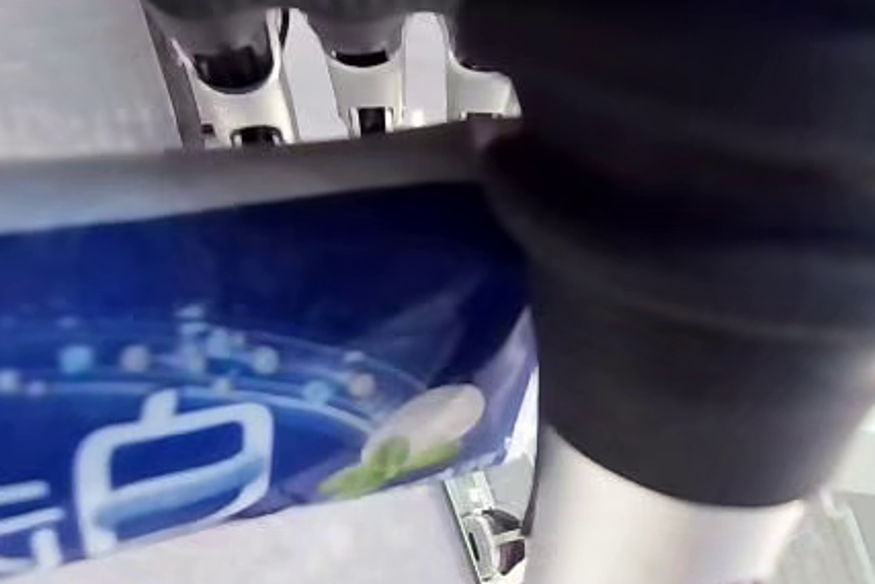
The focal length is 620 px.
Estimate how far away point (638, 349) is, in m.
0.063
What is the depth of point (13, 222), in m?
0.067
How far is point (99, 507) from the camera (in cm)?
7.4
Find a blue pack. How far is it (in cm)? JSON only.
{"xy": [42, 363], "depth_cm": 6.9}
